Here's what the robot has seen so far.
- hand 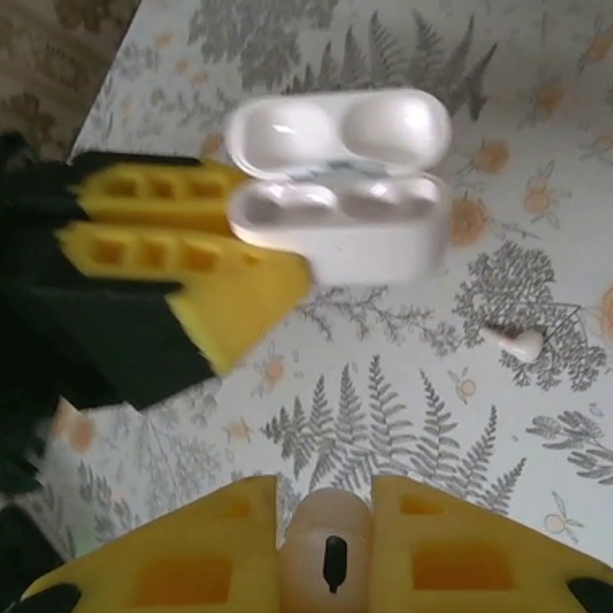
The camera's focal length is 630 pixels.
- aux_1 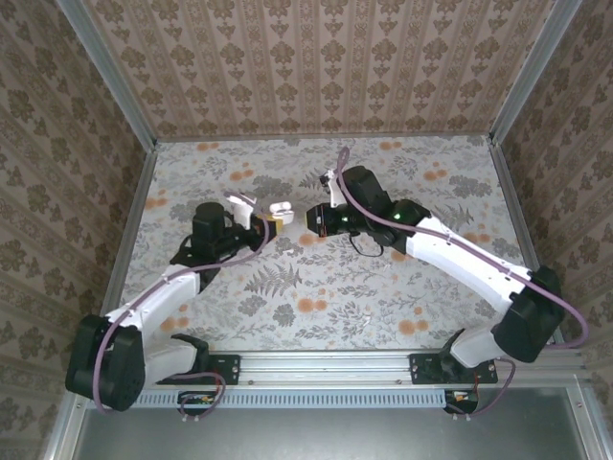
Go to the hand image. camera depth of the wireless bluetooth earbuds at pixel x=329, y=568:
8 centimetres.
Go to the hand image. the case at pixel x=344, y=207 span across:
6 centimetres.
